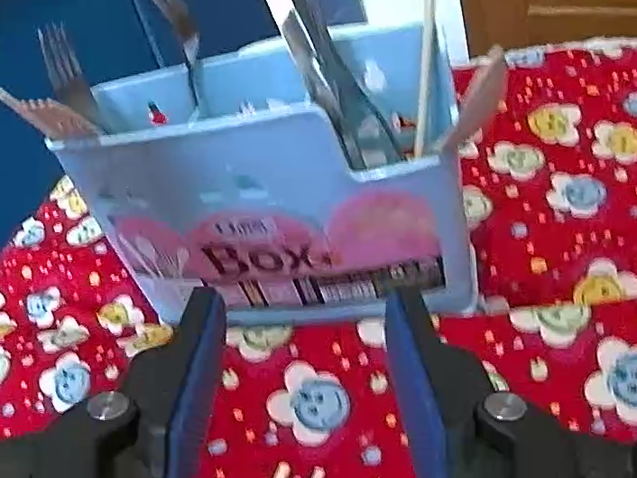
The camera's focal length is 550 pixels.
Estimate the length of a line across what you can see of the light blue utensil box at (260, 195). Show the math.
Real span ≈ 14.4 cm
Opposite edges: (250, 46), (270, 324)
Span in pixels = sqrt((270 - 250)^2 + (324 - 46)^2) = 279 px
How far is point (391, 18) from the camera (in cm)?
155.0
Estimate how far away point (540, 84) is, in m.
0.40
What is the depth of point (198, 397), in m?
0.09
